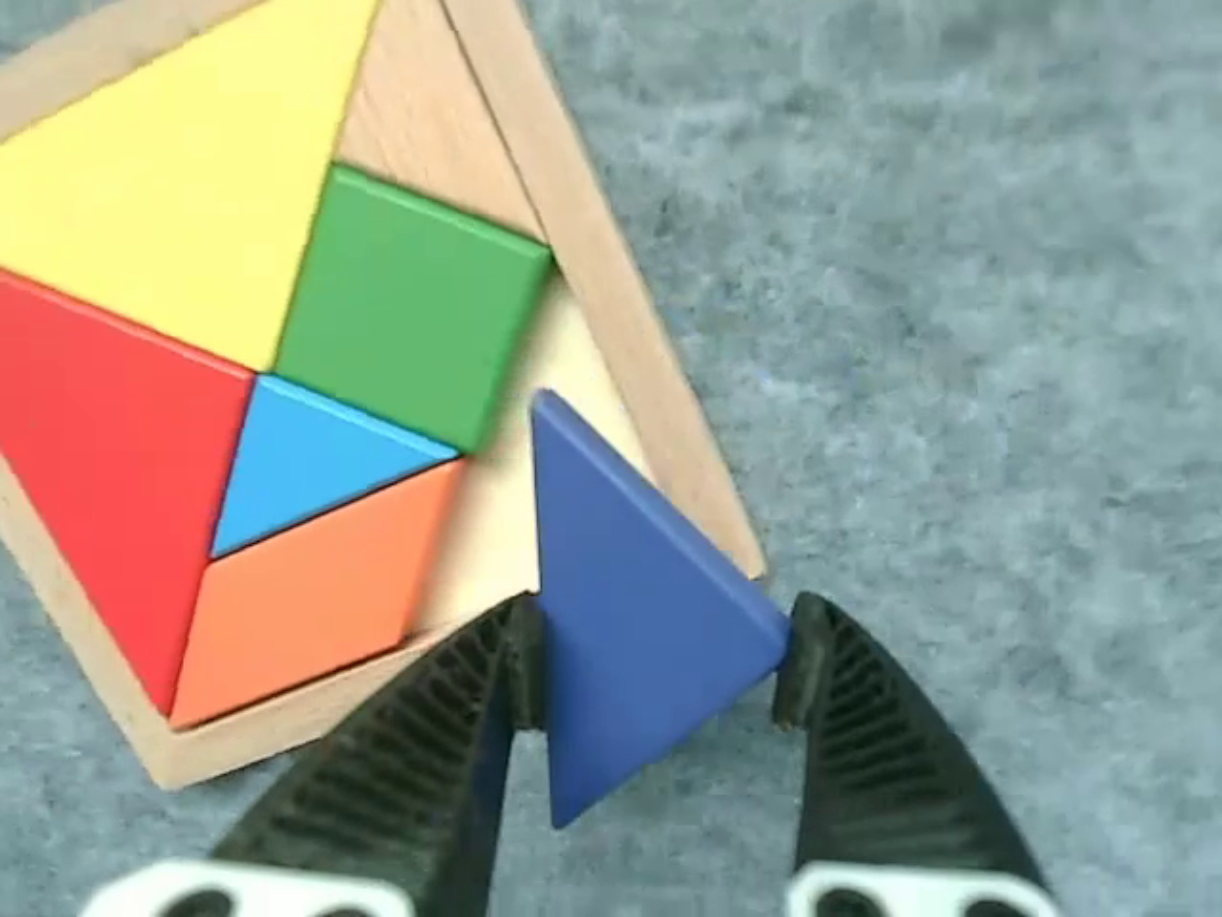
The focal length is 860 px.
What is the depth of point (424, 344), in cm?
14.1
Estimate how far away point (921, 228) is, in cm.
13.5
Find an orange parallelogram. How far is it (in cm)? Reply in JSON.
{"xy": [308, 595], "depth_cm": 15.5}
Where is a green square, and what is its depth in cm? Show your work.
Position in the image: (411, 308)
Endpoints: (301, 266), (509, 351)
Apparent size = sqrt((509 - 301)**2 + (351 - 266)**2) = 225 px
Physical size ~ 3.7 cm
Depth = focal length * physical size / apparent size = 860 * 3.7 / 225 = 14.1 cm
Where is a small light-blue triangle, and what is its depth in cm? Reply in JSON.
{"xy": [308, 461], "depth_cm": 14.8}
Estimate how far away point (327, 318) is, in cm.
14.2
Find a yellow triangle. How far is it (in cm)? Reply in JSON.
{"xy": [193, 172], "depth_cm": 14.0}
